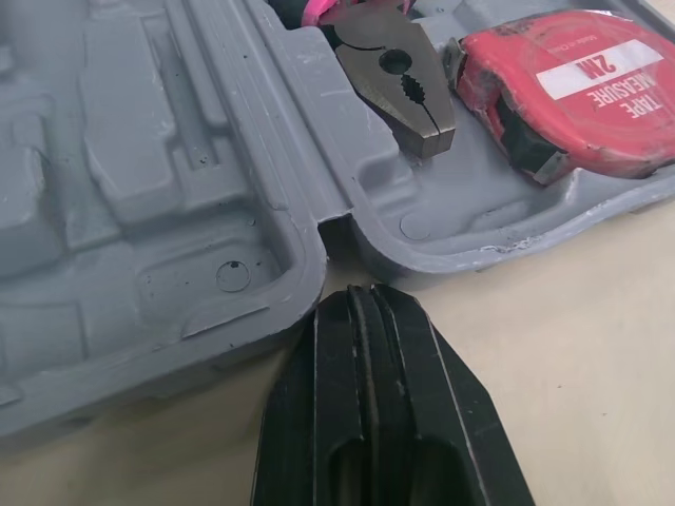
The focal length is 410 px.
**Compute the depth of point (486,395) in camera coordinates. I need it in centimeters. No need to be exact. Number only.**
7

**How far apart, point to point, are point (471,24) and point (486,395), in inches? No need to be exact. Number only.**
5

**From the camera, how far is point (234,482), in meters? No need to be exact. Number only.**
0.08

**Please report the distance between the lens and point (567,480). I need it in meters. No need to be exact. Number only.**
0.08

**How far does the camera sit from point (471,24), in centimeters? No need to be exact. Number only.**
13

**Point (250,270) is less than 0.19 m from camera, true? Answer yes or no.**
yes

